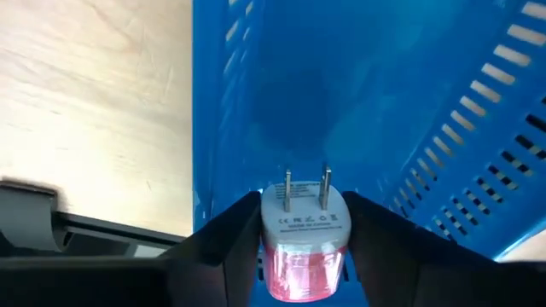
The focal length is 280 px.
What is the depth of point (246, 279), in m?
0.080
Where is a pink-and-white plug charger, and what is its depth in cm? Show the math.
Pixel: (305, 217)
Edge pixels: (262, 237), (349, 232)
Apparent size = √((349 − 262)² + (237 − 232)²) = 87 px
Physical size ≈ 2.7 cm
Distance from the camera = focal length × physical size ÷ apparent size = 280 × 2.7 ÷ 87 = 8.7 cm
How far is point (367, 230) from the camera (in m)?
0.082
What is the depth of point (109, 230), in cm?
17.6
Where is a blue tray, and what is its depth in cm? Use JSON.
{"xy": [387, 88], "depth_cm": 12.3}
